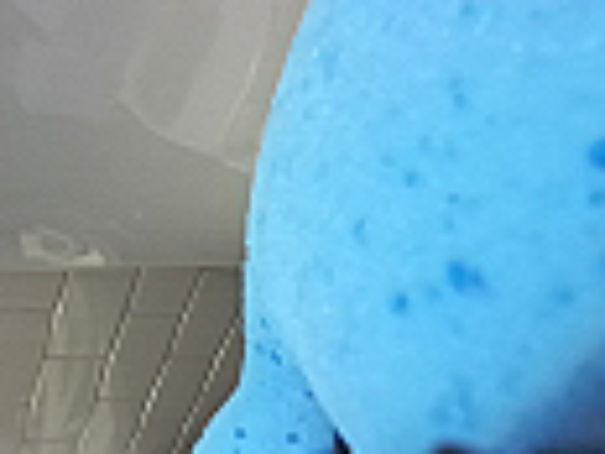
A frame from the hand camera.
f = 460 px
Q1. Checking: how far is the surface at (195, 399) from the surface at (59, 54)? Answer in mm. Digits only.
A1. 627

Q2. How far does the camera sit from the surface at (33, 60)? Answer in mm. Digits only.
A2. 252

Q3. distance camera the glossy white lid at (49, 143)
Answer in mm. Digits only.
A3. 278

Q4. Depth-wise, which is further back, the surface at (232, 305) or the surface at (101, 23)?
A4. surface at (232, 305)

Q5. The surface at (101, 23) to the glossy white lid at (49, 143), how far? Answer in mm. Digits only.
A5. 78

